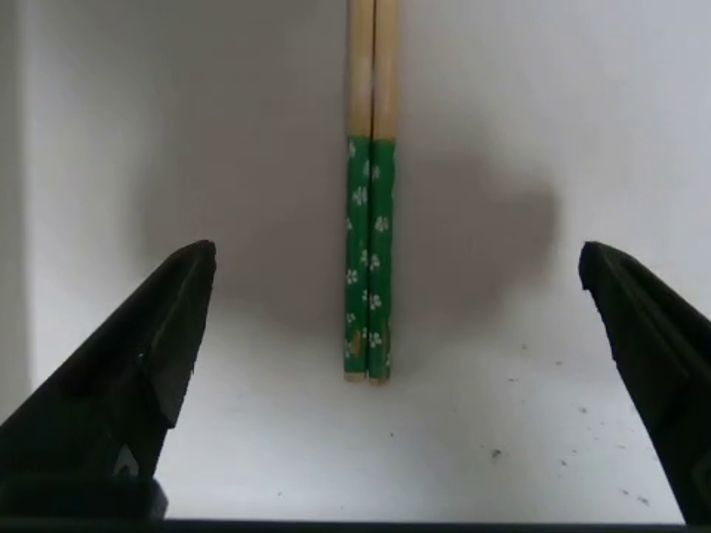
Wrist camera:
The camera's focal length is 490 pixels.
Input: I want to know how far the point at 82,387 is from the camera.
Output: 0.079 m
Input: From this vantage point, how far off is the point at 421,110?
Output: 0.142 m
Input: Camera-to-point at 208,208 range?
Output: 0.148 m
Input: Measure how far the point at 104,230 and the point at 22,390 are from each other.
Output: 0.061 m
Input: hey which is further back, the point at 22,390 or the point at 222,52
Output: the point at 22,390
